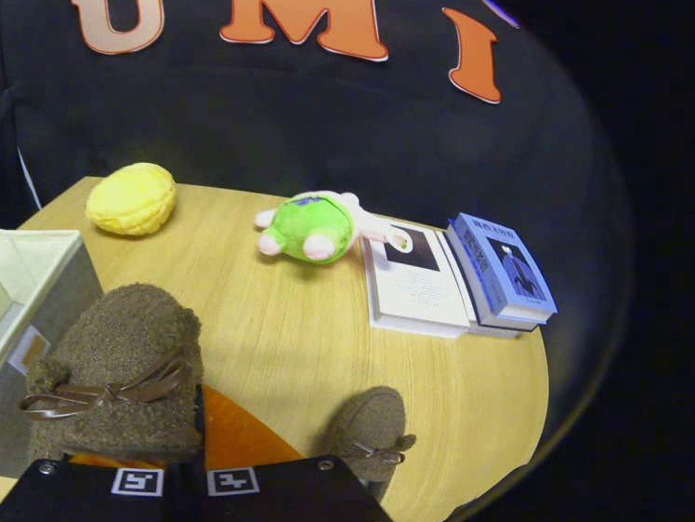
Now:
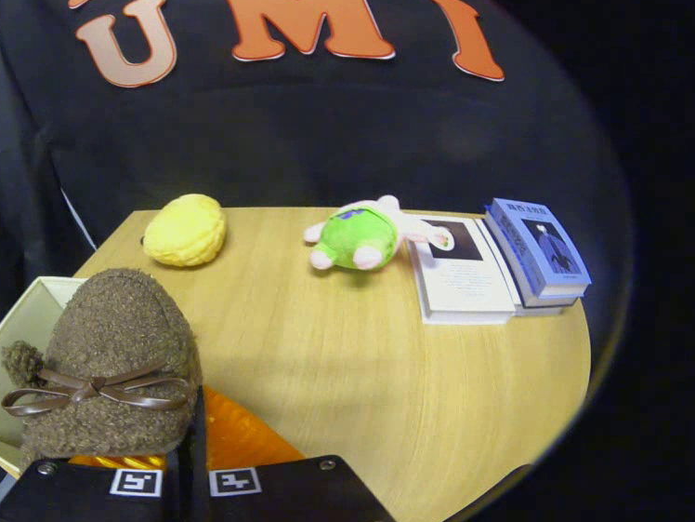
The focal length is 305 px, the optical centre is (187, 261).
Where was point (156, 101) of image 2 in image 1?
[132, 71]
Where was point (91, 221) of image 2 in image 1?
[40, 182]
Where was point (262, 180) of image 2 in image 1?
[222, 161]
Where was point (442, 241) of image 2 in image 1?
[400, 243]
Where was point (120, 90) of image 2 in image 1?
[98, 56]
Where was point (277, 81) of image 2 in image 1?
[259, 66]
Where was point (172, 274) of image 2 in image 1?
[111, 241]
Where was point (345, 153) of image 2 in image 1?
[313, 145]
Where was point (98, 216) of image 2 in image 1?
[49, 178]
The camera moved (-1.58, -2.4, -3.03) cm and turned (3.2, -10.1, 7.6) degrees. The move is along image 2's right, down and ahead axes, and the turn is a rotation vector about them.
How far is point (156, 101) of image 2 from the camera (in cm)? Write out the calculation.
Match in image 1: (132, 71)
Lens distortion: too large to triangulate
Estimated depth ~ 72.4 cm
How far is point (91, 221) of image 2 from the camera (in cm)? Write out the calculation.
Match in image 1: (40, 182)
Lens distortion: too large to triangulate
Estimated depth ~ 117.3 cm
